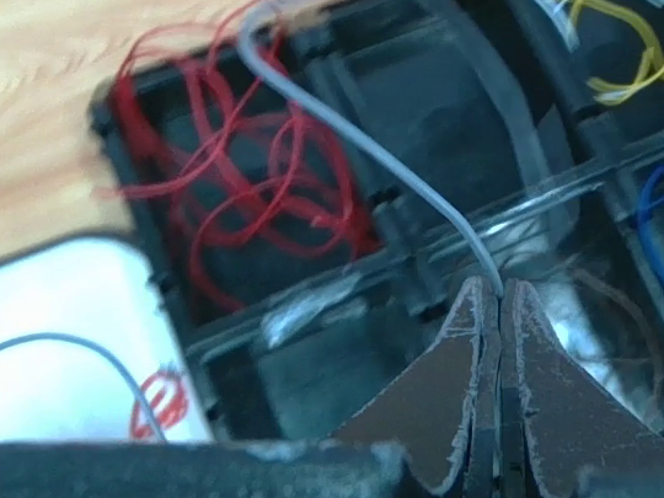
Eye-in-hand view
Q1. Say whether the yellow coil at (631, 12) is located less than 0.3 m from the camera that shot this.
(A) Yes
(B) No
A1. (B)

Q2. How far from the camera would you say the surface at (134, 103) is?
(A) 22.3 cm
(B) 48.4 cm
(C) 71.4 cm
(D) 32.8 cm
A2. (B)

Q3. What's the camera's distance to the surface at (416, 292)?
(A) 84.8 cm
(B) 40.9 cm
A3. (B)

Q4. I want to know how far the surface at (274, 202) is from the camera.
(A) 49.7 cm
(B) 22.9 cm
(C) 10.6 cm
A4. (A)

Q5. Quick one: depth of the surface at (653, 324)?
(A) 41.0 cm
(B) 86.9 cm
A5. (A)

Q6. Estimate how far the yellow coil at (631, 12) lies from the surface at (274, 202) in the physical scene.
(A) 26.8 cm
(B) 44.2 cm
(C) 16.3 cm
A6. (A)

